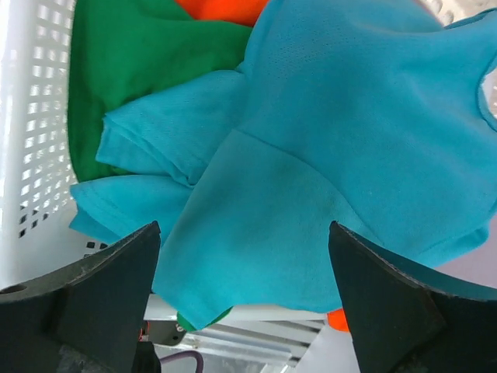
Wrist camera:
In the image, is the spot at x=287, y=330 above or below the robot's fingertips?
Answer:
Below.
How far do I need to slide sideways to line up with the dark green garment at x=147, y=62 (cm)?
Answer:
Left: 5.9 centimetres.
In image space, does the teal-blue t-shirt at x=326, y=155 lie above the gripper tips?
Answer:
Yes.
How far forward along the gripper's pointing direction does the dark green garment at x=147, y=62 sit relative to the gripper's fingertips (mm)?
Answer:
Approximately 100 millimetres.
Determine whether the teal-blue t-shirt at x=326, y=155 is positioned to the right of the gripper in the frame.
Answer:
Yes.
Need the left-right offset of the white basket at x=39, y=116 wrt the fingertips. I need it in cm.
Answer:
Left: 12.1 centimetres.
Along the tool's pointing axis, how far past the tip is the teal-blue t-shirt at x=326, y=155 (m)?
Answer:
Approximately 0.045 metres.
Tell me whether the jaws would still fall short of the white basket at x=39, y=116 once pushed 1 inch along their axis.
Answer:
Yes.
